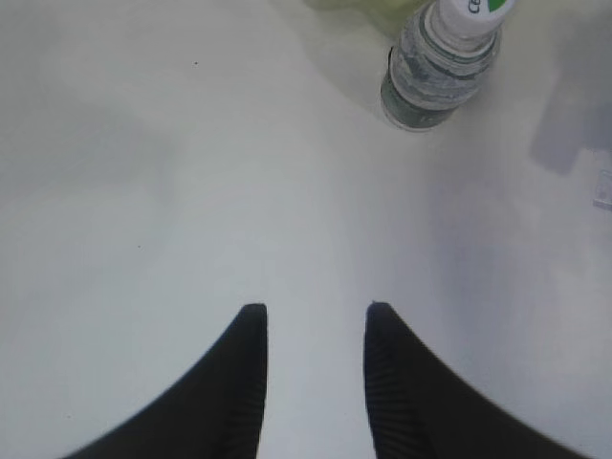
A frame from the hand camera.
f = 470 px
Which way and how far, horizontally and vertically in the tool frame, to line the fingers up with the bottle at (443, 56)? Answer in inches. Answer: right: 2.7 inches, up: 2.5 inches
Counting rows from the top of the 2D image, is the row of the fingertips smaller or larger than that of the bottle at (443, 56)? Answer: larger
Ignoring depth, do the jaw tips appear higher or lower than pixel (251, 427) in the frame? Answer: higher
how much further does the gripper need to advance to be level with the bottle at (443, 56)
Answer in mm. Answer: 165 millimetres
